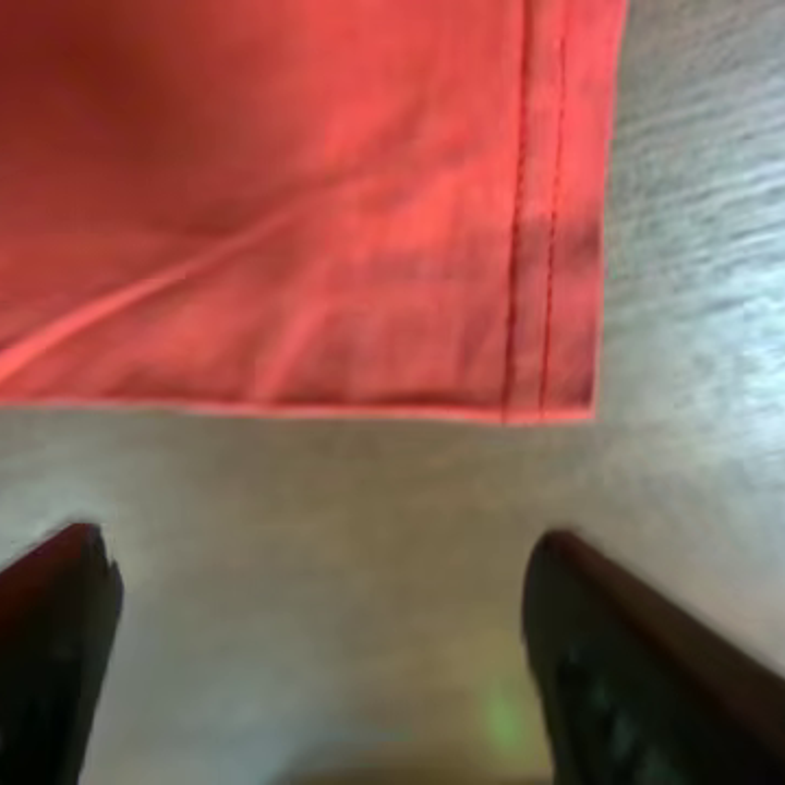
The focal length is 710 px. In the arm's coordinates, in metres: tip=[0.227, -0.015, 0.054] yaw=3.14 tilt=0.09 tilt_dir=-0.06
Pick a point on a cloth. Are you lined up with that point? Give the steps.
Cloth: at (225, 206)
Where the gripper would land: (347, 417)
Gap right in the picture ~ -0.023 m
Gap up in the picture ~ 0.047 m
Picture right, in the arm's axes = (cos(yaw), sin(yaw)) = (cos(3.14), sin(3.14)) = (-1.000, 0.002)
Picture up, in the arm's axes = (-sin(yaw), cos(yaw)) = (-0.002, -1.000)
Move = gap right * picture right + gap up * picture up = -0.023 * (-1.000, 0.002) + 0.047 * (-0.002, -1.000) = (0.023, -0.047) m
Target = tip + move = (0.227, -0.015) + (0.023, -0.047) = (0.250, -0.062) m
Distance to move = sqrt(0.023**2 + (-0.047)**2) = 0.052 m
Lined up (within 0.02 m)? 0.052 >= 0.02, so no
